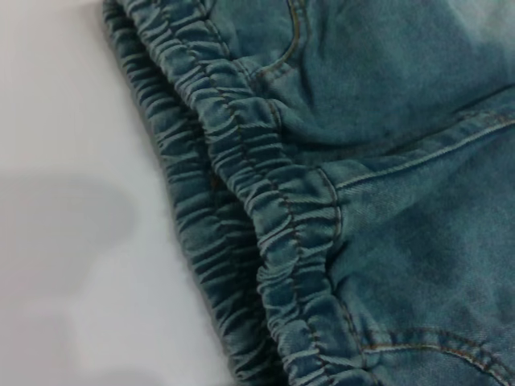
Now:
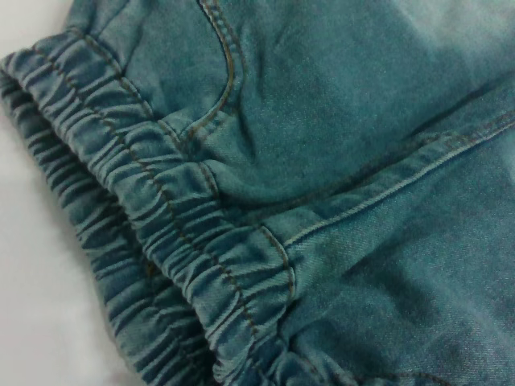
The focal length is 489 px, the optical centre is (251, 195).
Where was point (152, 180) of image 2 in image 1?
[227, 105]
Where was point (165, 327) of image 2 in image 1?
[222, 235]
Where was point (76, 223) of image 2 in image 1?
[158, 132]
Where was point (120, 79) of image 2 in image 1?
[204, 20]
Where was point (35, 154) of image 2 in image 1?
[128, 72]
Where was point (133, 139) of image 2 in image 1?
[213, 70]
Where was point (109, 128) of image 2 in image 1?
[194, 58]
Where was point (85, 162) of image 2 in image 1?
[172, 82]
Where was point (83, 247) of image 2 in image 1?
[162, 153]
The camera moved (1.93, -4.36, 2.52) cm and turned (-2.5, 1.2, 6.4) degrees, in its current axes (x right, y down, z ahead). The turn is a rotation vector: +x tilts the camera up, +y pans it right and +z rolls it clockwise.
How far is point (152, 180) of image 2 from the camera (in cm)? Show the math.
Same point in image 1: (227, 105)
Lens distortion: small
Corrected for the turn = (227, 105) rotated by (2.5, -1.2, -6.4) degrees = (205, 87)
Disparity in y = 87 - 180 = -93 px
Pixels from centre = 87 - 195 = -108 px
Depth = (focal length * move down - pixels from centre * move ahead) / disparity = (489 * (-4.36) - (-108) * 2.52) / (-93) = (-2132.04 - (-272.16)) / (-93) = -1859.88 / (-93) = 20.0 cm
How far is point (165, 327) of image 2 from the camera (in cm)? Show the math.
Same point in image 1: (222, 235)
Lens distortion: small
Corrected for the turn = (222, 235) rotated by (2.5, -1.2, -6.4) degrees = (215, 217)
Disparity in y = 217 - 327 = -110 px
Pixels from centre = 217 - 195 = 22 px
Depth = (focal length * move down - pixels from centre * move ahead) / disparity = (489 * (-4.36) - 22 * 2.52) / (-110) = (-2132.04 - 55.44) / (-110) = -2187.48 / (-110) = 19.9 cm
